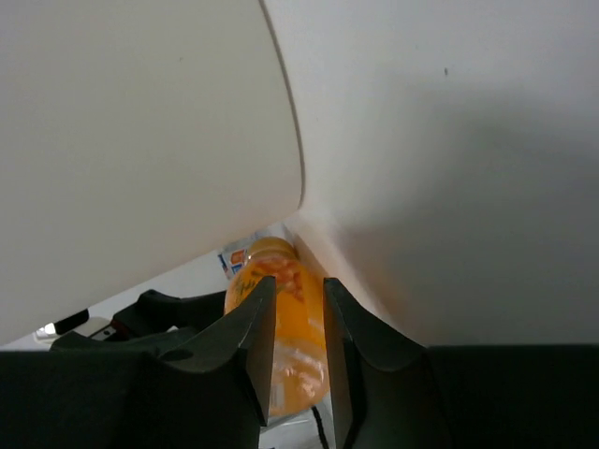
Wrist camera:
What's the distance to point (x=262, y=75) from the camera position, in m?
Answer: Roughly 0.143m.
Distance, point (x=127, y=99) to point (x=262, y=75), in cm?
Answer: Looks like 5.0cm.
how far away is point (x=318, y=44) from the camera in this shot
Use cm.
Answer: Point (x=318, y=44) sits about 10.1cm away.
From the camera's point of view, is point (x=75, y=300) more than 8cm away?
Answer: Yes
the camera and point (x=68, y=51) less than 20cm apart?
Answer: Yes
